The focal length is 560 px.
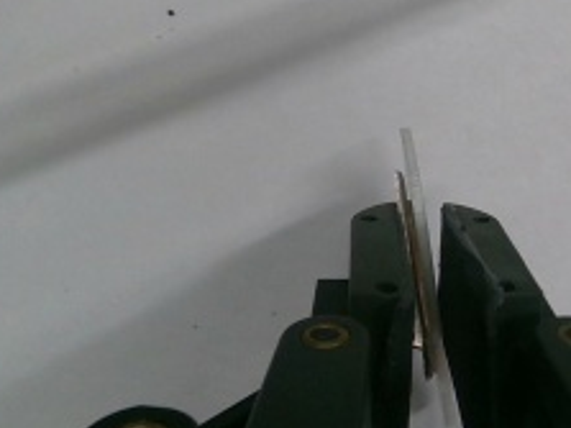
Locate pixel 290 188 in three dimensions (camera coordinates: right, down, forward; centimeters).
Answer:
(0.2, -0.6, 12.5)

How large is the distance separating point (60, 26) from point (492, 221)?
0.100m

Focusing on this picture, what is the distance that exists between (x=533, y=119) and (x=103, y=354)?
0.375 feet

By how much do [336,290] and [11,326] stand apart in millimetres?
63

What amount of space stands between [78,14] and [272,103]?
0.045 metres

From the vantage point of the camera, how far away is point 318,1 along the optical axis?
0.140 metres

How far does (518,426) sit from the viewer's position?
0.075 meters

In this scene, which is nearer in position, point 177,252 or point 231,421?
point 231,421

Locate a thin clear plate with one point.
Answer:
[410, 178]

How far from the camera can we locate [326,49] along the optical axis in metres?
0.136

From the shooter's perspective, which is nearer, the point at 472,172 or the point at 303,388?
the point at 303,388

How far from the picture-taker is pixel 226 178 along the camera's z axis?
0.124 m

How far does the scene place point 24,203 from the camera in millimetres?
118

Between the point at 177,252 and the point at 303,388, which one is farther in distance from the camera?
the point at 177,252

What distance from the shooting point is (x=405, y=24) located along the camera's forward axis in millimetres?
141

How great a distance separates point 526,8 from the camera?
0.148 m

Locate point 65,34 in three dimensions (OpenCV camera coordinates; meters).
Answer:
(-0.046, -0.038, 0.130)

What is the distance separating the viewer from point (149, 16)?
0.133 metres
